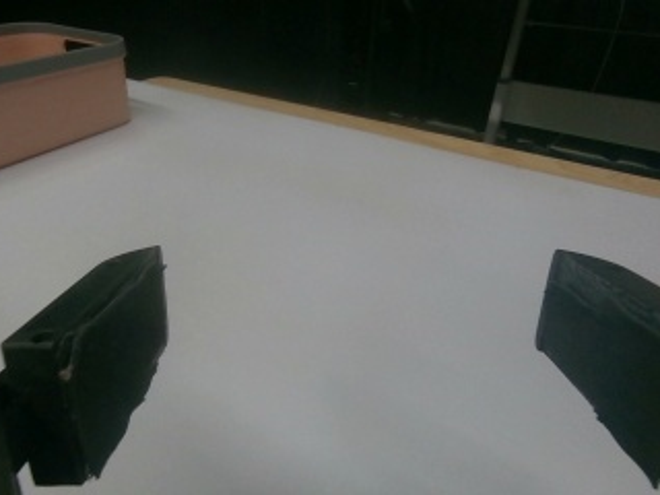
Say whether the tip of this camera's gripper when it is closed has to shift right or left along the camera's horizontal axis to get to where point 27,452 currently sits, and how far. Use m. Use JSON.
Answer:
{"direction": "left", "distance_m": 0.046}

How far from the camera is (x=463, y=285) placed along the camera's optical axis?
29.2 centimetres

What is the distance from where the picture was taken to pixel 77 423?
6.1cm

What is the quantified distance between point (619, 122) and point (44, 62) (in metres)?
1.71

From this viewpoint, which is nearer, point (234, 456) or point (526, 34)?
point (234, 456)

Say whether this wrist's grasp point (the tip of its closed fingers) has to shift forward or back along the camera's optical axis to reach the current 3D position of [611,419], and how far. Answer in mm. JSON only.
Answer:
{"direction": "back", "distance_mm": 36}

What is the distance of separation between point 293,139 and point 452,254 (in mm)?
240

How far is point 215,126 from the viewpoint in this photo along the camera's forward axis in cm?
50.8

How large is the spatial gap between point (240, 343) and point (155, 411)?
0.181 ft

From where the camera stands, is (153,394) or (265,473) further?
(153,394)

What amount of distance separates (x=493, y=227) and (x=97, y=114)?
1.352 ft

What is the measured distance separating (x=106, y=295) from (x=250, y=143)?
422mm

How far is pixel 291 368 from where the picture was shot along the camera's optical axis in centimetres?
23.1

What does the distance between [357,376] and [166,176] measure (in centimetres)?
27.3

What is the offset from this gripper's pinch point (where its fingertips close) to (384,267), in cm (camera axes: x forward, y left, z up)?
(19.2, -3.4, -0.7)

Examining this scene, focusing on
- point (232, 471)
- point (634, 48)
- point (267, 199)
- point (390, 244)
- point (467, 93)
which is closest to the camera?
point (232, 471)

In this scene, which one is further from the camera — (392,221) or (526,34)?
(526,34)

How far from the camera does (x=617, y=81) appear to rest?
151.3cm

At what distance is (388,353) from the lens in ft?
0.79

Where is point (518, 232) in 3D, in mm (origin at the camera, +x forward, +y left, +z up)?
(347, -143, 12)

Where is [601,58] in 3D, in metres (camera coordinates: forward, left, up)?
(1.503, -0.885, 0.617)

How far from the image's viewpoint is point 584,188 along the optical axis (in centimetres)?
41.4

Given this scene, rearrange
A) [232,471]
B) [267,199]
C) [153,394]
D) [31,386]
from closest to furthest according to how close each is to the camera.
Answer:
[31,386], [232,471], [153,394], [267,199]

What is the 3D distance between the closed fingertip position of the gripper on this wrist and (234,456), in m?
0.12

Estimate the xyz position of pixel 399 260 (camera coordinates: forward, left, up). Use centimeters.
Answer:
(31.1, -4.7, -0.9)

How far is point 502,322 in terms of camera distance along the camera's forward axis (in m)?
0.27

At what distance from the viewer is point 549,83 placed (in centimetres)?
160.4
